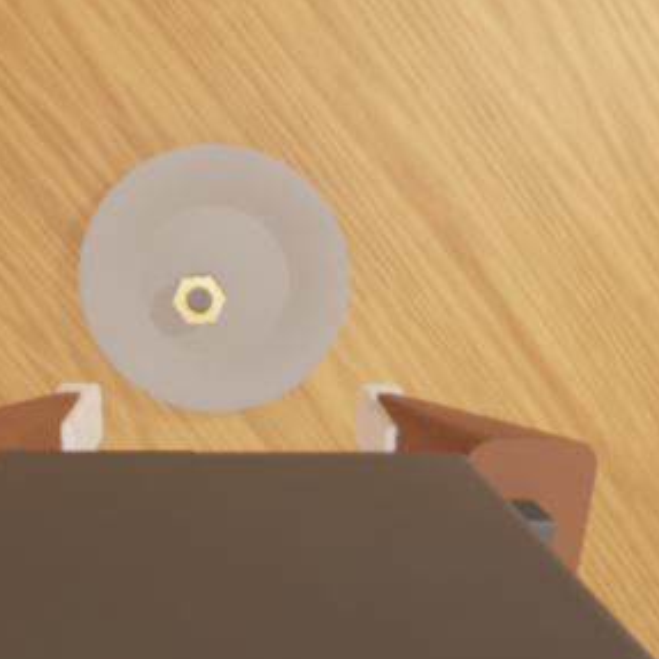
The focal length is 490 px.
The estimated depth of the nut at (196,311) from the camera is 0.407 m.
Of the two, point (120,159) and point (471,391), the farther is point (471,391).
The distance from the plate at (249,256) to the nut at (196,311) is 0.067 m.
